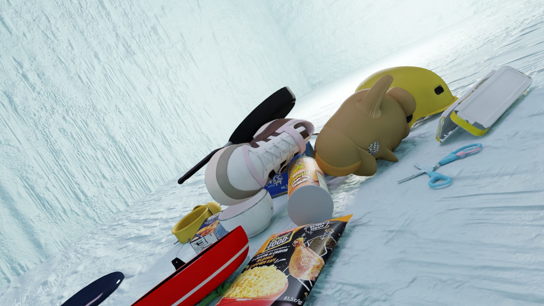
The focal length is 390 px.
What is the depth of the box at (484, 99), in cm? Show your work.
Edge pixels: (440, 142), (520, 72)
Real size parallel to the image plane ≈ 18.9 cm
Apparent size = √((520 − 440)² + (142 − 72)²) = 106 px
Depth = focal length × real size ÷ apparent size = 390 × 18.9 ÷ 106 = 69.5 cm
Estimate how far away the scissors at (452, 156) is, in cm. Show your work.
Edge pixels: (398, 180), (478, 151)
Real size parallel to the image plane ≈ 12.8 cm
Apparent size = √((478 − 398)² + (180 − 151)²) = 85 px
Depth = focal length × real size ÷ apparent size = 390 × 12.8 ÷ 85 = 58.7 cm
